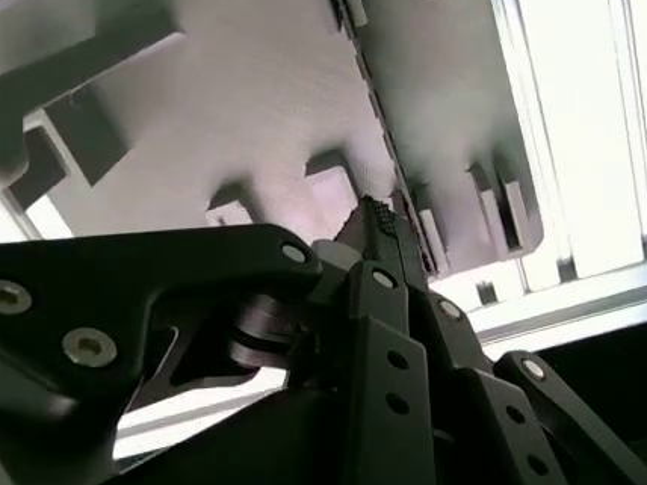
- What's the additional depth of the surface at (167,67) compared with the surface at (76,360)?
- The surface at (167,67) is more remote from the camera than the surface at (76,360) by 6.9in.
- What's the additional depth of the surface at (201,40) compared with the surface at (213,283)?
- The surface at (201,40) is more remote from the camera than the surface at (213,283) by 5.6in.
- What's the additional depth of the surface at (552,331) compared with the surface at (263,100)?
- The surface at (552,331) is more remote from the camera than the surface at (263,100) by 2.1in.
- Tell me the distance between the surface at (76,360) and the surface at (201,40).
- The segment joining the surface at (76,360) and the surface at (201,40) has a length of 7.6in.
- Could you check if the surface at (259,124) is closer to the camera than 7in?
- Nope.
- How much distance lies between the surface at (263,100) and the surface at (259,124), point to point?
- The distance of the surface at (263,100) from the surface at (259,124) is about 0.4in.
